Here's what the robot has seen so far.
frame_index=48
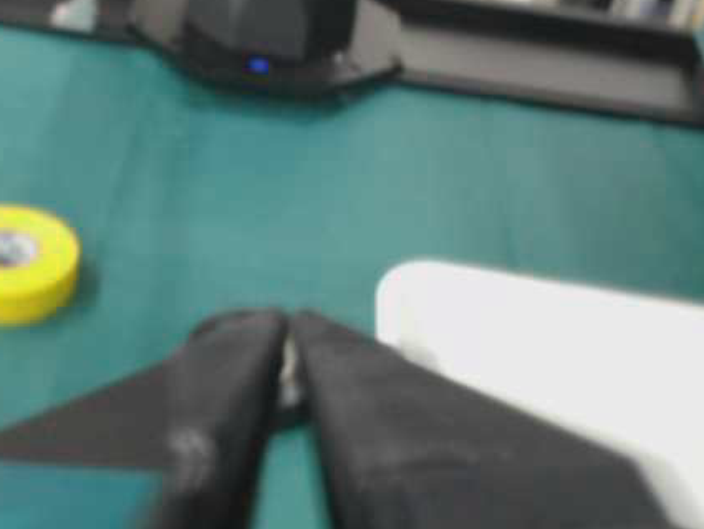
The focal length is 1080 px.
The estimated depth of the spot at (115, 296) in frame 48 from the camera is 21.8 inches.
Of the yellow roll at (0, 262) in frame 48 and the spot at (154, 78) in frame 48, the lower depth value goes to the yellow roll at (0, 262) in frame 48.
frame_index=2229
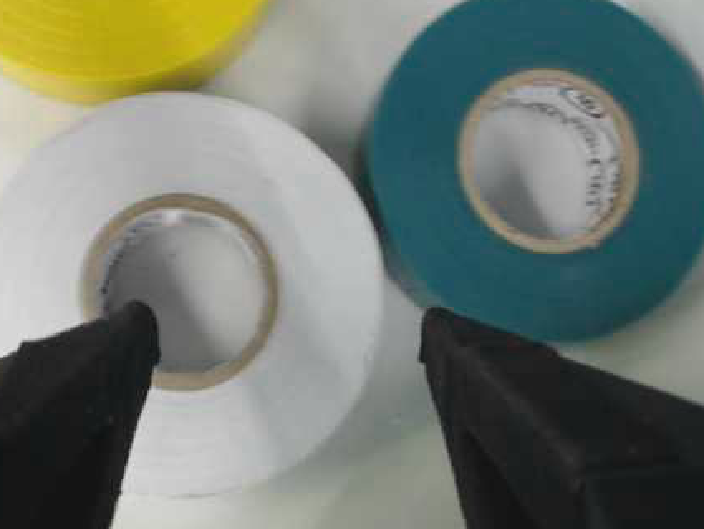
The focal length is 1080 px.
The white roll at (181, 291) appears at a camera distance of 8.3 inches.
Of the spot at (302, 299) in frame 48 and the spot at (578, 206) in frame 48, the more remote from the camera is the spot at (578, 206) in frame 48.
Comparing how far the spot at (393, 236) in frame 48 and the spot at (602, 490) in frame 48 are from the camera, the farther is the spot at (393, 236) in frame 48.
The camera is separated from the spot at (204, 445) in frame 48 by 3.8 inches.
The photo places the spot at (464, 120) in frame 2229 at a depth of 8.7 inches.
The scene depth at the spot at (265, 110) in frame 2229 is 9.1 inches.
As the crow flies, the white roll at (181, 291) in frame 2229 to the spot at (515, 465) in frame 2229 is 4.4 inches.
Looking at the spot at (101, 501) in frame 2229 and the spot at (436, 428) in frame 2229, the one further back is the spot at (436, 428) in frame 2229.
